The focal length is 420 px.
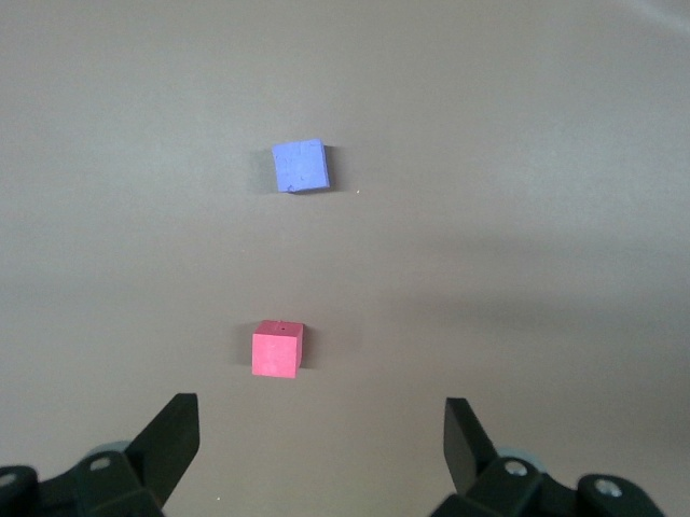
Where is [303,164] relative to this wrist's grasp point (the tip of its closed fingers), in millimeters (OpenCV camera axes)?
(-46, -186, 359)

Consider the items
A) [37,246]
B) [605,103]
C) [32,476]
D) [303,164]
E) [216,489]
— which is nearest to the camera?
[32,476]

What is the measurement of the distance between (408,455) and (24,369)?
608mm

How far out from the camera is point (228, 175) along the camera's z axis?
58.5 cm

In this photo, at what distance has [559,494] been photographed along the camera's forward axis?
0.102m

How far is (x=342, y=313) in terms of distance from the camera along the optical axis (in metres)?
0.613

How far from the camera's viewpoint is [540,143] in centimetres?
56.8

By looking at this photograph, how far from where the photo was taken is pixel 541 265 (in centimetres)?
59.4

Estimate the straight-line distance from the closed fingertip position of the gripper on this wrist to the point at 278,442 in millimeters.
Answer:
540

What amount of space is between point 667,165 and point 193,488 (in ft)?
2.800

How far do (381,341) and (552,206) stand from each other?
1.016ft

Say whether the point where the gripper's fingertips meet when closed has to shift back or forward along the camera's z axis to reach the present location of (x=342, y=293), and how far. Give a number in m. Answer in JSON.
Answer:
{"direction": "forward", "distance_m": 0.444}

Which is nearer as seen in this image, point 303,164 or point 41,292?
point 303,164

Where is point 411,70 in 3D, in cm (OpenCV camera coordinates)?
(8.4, -25.8, 55.7)

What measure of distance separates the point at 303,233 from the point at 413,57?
0.280 meters

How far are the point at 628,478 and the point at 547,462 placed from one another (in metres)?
0.127

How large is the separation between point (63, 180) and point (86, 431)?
0.390 metres

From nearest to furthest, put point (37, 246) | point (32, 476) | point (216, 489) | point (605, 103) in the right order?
1. point (32, 476)
2. point (605, 103)
3. point (37, 246)
4. point (216, 489)

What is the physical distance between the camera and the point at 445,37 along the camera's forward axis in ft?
1.803

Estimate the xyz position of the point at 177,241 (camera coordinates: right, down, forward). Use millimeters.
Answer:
(-247, -31, 602)

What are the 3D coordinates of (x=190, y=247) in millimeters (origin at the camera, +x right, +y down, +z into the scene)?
(-229, -23, 603)

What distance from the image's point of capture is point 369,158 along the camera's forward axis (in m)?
0.577

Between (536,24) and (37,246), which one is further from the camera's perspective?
(37,246)

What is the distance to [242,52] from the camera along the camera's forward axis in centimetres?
55.9

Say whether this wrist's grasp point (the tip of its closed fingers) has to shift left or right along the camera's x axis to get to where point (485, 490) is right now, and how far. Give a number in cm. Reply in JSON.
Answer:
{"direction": "right", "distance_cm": 4.2}

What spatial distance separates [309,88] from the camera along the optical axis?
0.564m

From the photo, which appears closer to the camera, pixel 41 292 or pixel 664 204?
pixel 664 204
